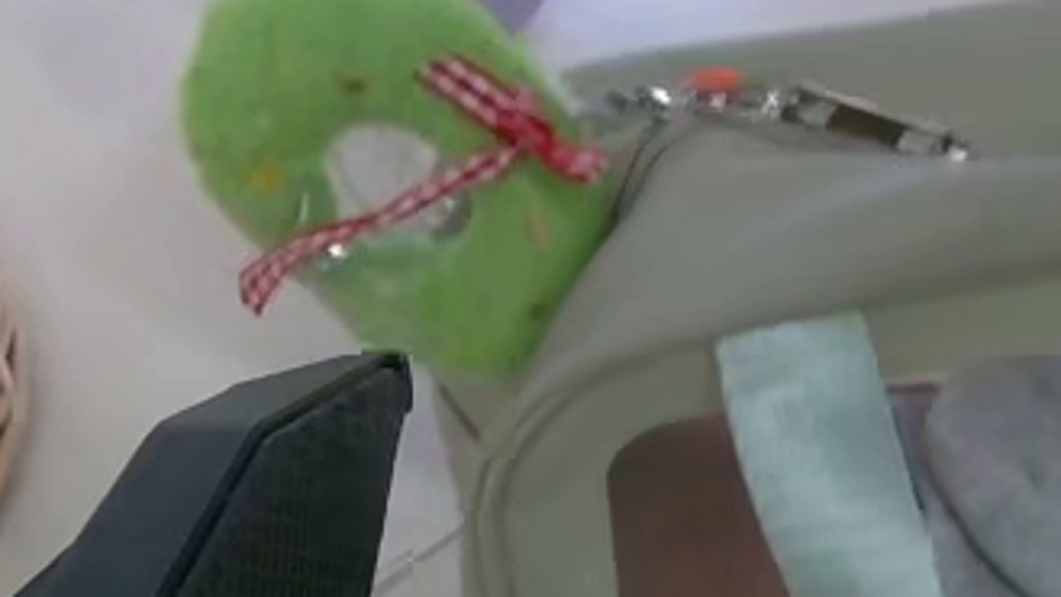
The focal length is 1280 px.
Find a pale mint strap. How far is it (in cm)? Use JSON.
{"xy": [811, 424], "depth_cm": 19.4}
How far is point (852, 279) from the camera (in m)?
0.195
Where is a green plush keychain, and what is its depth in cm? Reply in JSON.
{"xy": [346, 79], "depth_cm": 19.2}
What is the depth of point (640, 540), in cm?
22.1
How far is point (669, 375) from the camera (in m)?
0.195
